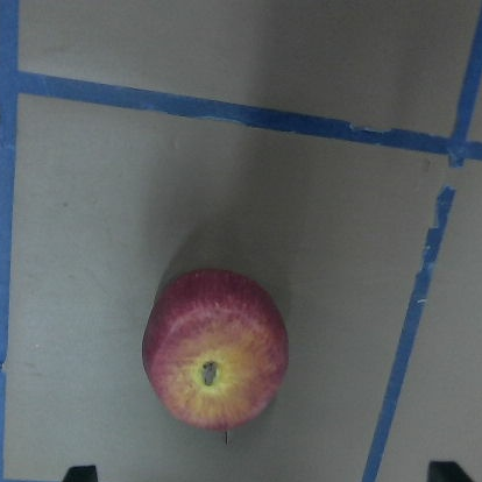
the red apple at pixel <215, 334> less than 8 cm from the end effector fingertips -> no
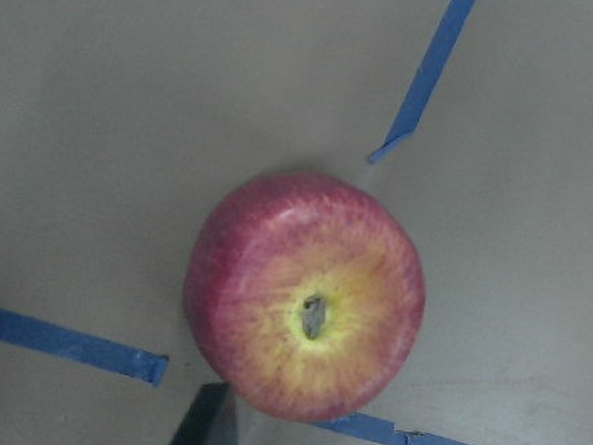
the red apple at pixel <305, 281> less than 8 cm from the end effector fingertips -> yes
